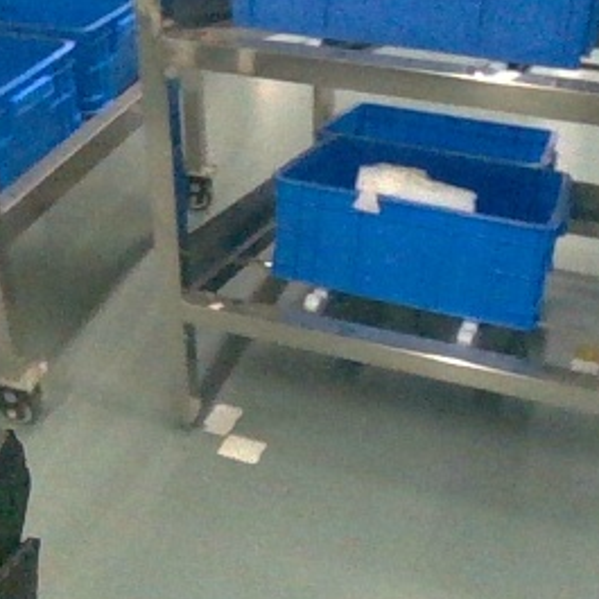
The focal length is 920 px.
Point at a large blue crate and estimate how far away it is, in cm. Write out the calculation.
Position in the image: (475, 267)
Edge pixels: (278, 202), (551, 252)
Size in the image = sqrt((551 - 278)^2 + (252 - 202)^2) = 278 px
True size: about 40.3 cm
Depth = focal length * true size / size in the image = 920 * 40.3 / 278 = 133.4 cm
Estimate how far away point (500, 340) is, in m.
1.419
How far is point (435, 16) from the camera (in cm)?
109.8
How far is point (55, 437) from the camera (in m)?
1.503
